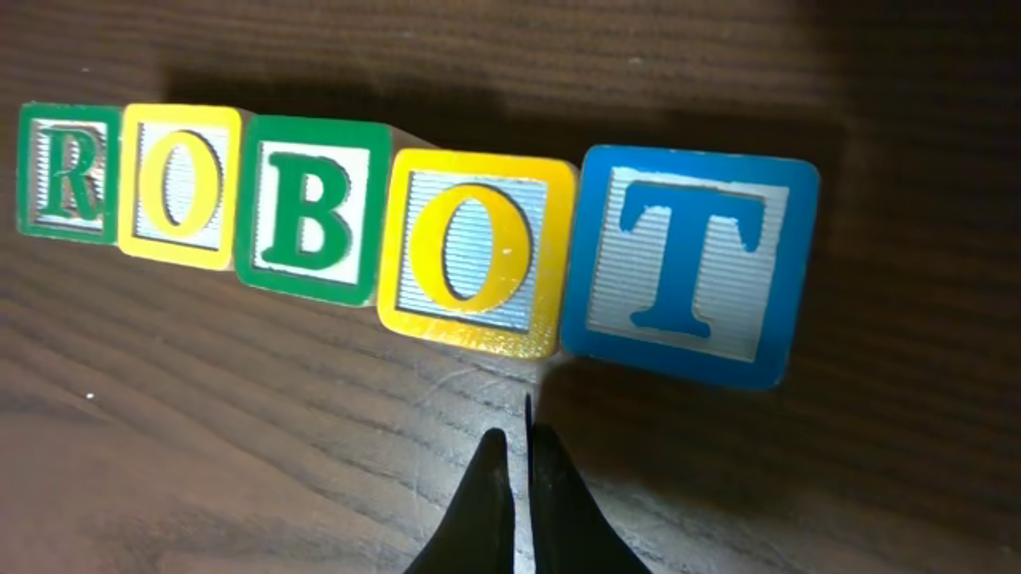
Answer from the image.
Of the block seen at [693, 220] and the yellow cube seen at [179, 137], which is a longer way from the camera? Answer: the yellow cube
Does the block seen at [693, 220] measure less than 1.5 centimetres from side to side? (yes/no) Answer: no
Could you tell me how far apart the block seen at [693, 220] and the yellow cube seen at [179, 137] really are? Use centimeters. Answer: ~9.2 centimetres
